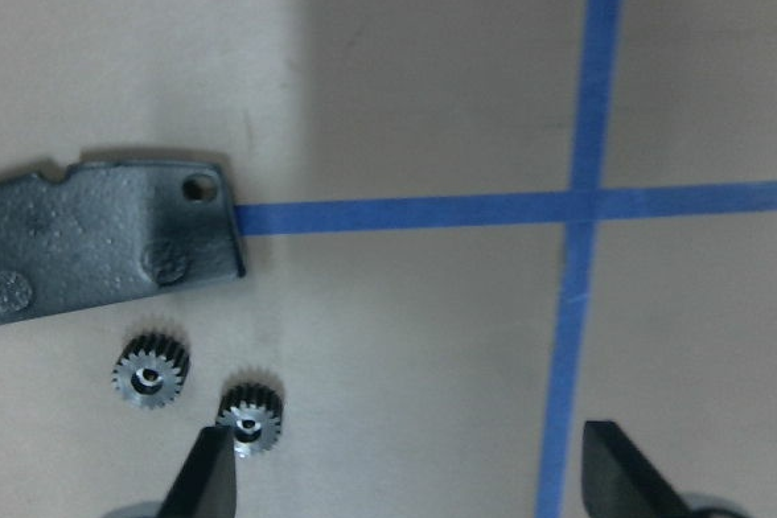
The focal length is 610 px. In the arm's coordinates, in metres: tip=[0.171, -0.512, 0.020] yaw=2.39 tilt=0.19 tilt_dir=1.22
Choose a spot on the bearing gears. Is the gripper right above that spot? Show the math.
Bearing gears: at (149, 373)
Spot straight below the gripper: (385, 357)
Error right in the image: about -0.075 m
Error up in the image: about 0.001 m
Image right, in the arm's axes = (cos(yaw), sin(yaw)) = (cos(2.39), sin(2.39)) = (-0.731, 0.683)
Image up, in the arm's axes = (-sin(yaw), cos(yaw)) = (-0.683, -0.731)
Move = error right * image right + error up * image up = -0.075 * (-0.731, 0.683) + 0.001 * (-0.683, -0.731) = (0.054, -0.052) m
Goal = tip + move = (0.171, -0.512) + (0.054, -0.052) = (0.225, -0.564) m
Distance to move = sqrt(0.054^2 + (-0.052)^2) = 0.075 m
Lined up (within 0.02 m)? 0.075 >= 0.02, so no
